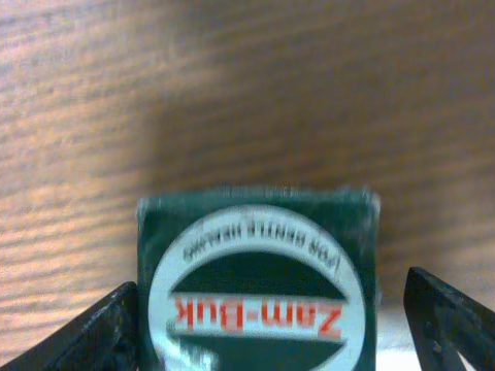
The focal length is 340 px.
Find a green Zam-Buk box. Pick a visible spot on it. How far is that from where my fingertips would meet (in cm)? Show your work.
Where the fingertips would meet: at (264, 306), depth ≈ 9.5 cm
Green Zam-Buk box: at (258, 271), depth ≈ 7.4 cm
Ahead = object depth − fingertip depth = 7.4 − 9.5 = -2.1 cm
Right of the fingertips ≈ -0.1 cm
Down from the fingertips ≈ -1.5 cm
Distance = √(ahead² + right² + down²) = √((-2.1)² + (-0.1)² + (-1.5)²) = 2.6 cm
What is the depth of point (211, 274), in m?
0.075
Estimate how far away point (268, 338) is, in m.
0.074
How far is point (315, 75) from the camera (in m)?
0.108
